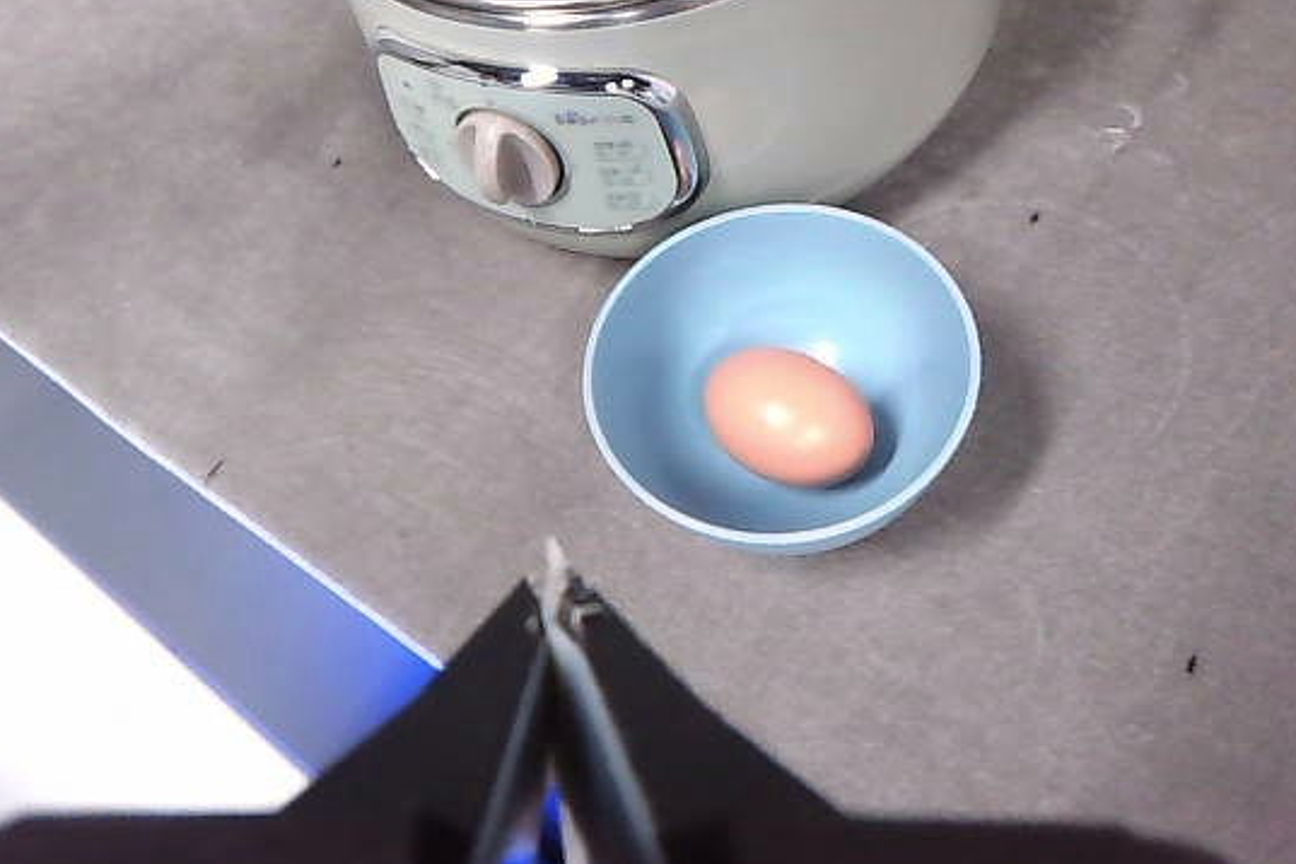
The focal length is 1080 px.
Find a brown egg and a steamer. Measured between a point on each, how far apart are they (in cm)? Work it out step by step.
Brown egg: pixel (790, 418), depth ≈ 34.6 cm
Steamer: pixel (730, 47), depth ≈ 31.9 cm
Offset in the image plane ≈ 11.2 cm
Depth offset = 34.6 - 31.9 = 2.7 cm
Total distance = √(offset in the image plane² + depth offset²) = √(11.2² + 2.7²) = 11.5 cm
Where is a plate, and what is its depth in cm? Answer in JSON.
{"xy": [645, 384], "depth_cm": 37.5}
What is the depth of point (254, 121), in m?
0.529
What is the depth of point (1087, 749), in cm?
31.3
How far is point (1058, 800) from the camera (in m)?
0.309
